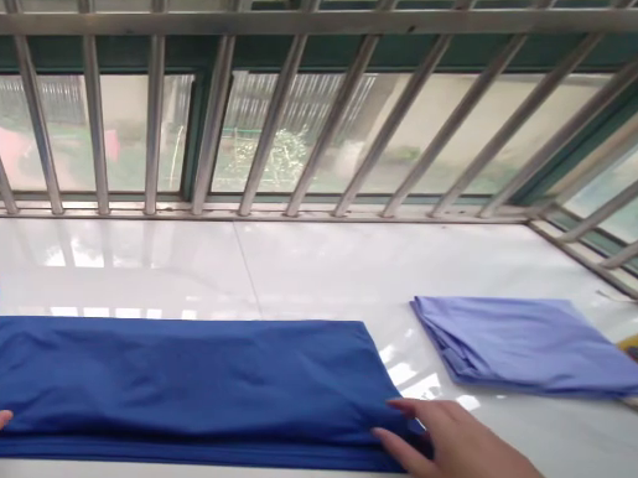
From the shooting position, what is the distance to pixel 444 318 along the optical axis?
0.717 meters

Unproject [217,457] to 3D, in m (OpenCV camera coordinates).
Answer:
(-0.094, 0.318, 0.393)

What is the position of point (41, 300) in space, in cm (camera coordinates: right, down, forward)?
(-75.3, 22.3, 90.8)

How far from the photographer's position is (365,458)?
1.493ft

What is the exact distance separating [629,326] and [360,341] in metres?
0.507

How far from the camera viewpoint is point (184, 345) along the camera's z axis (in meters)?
0.494

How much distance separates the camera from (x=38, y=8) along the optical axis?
464 mm

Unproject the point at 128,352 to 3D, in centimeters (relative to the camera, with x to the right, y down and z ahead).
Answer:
(-23.0, 19.7, 45.0)

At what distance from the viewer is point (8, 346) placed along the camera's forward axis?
0.402 metres

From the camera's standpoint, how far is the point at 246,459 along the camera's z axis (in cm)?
40.4

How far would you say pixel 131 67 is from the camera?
0.623 meters

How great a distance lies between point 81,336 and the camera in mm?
452

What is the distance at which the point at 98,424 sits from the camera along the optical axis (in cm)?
35.7
